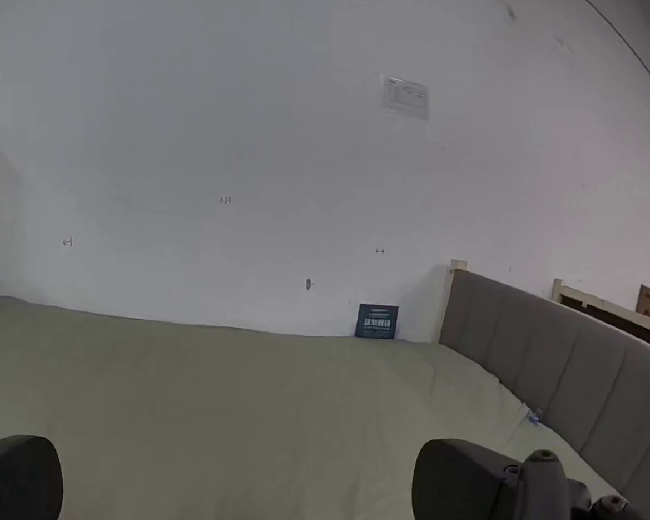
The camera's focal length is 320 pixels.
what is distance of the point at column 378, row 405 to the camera Approx. 72 cm.
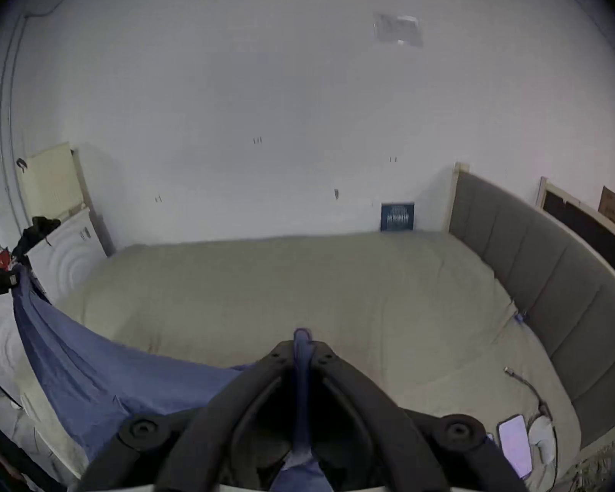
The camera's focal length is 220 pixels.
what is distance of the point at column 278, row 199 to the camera Approx. 104 cm.
